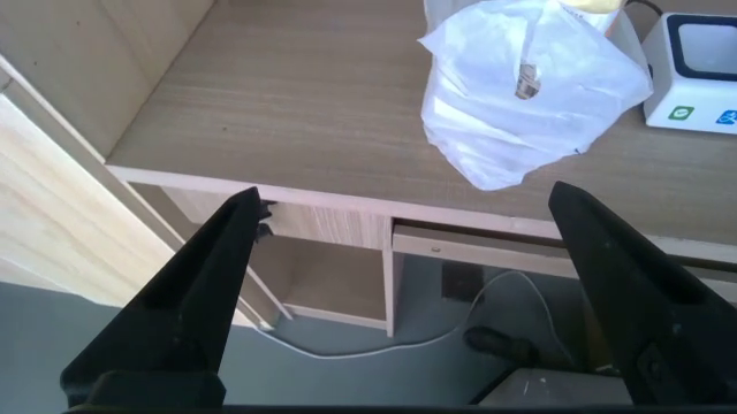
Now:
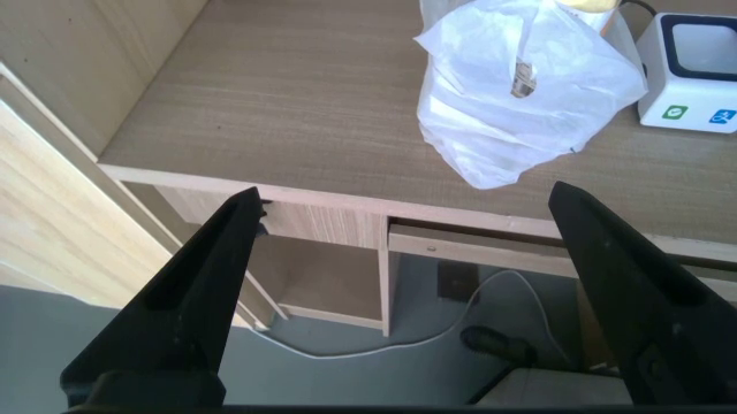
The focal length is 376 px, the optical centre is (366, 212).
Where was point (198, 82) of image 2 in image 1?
[204, 83]
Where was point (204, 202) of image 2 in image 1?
[209, 203]
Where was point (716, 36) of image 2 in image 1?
[722, 36]
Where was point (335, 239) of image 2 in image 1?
[340, 240]
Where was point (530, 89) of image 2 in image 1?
[534, 90]
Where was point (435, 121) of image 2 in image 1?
[440, 122]
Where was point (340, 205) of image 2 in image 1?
[344, 206]
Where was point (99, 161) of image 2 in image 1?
[107, 162]
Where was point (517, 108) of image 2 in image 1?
[522, 109]
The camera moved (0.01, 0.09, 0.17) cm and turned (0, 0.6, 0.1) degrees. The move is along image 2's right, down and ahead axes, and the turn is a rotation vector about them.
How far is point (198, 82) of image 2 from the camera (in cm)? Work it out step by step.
In image 1: (204, 83)
Lens distortion: small
Corrected for the turn = (204, 83) rotated by (0, -0.6, -0.1) degrees = (199, 83)
Shift in x = 199 - 198 = 1 px, too small to triangulate
Depth ≈ 47.2 cm
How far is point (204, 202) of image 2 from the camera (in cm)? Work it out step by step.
In image 1: (209, 203)
Lens distortion: small
Corrected for the turn = (209, 203) rotated by (0, -0.6, -0.1) degrees = (204, 203)
Shift in y = 203 - 202 = 1 px, too small to triangulate
Depth ≈ 47.4 cm
